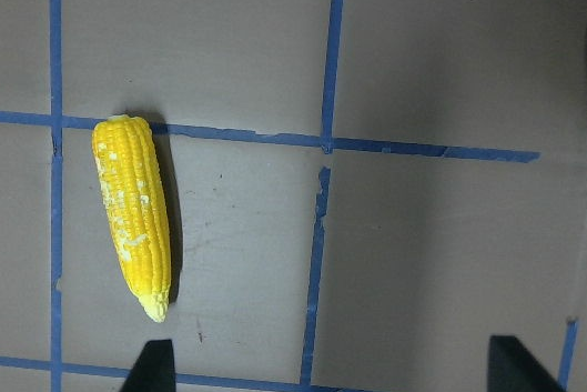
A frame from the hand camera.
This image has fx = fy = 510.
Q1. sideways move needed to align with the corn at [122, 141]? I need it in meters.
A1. left: 0.144 meters

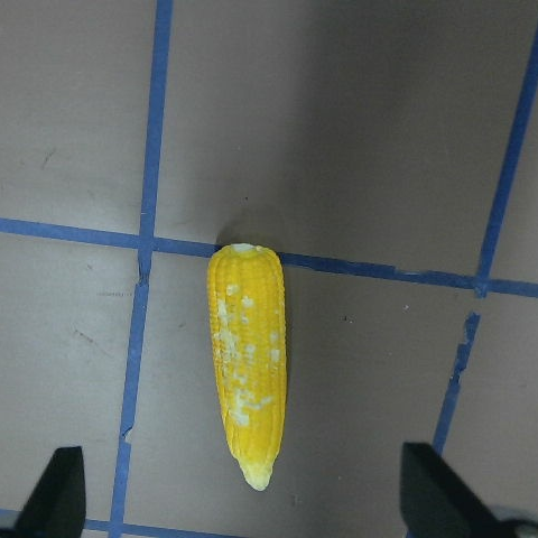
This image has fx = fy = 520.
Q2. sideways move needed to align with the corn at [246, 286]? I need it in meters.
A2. right: 0.016 meters

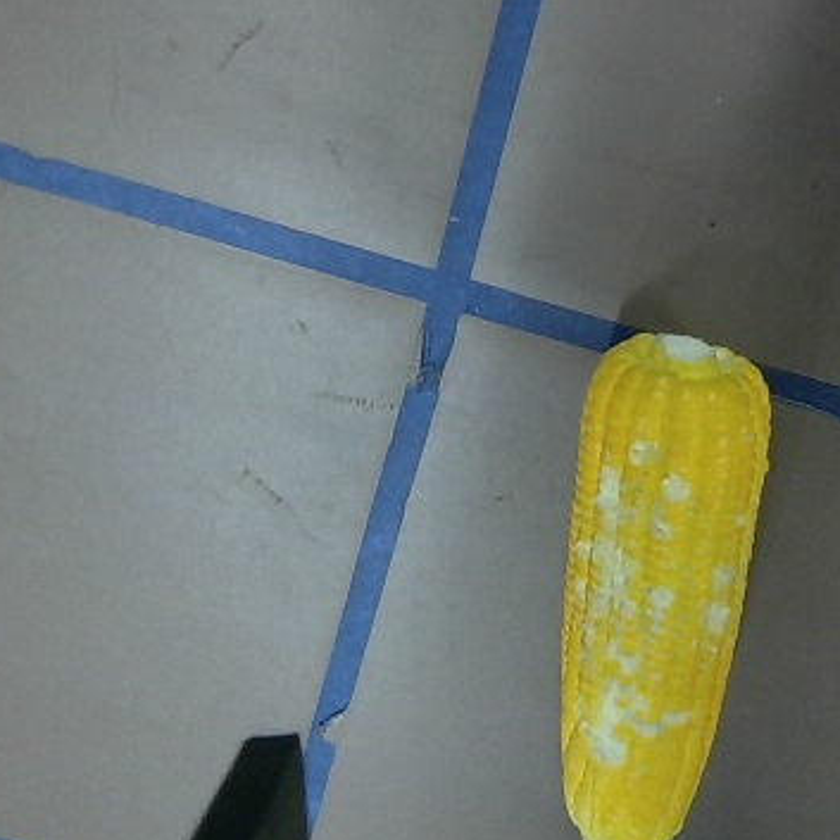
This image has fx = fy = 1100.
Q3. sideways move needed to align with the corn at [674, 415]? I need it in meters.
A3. right: 0.016 meters

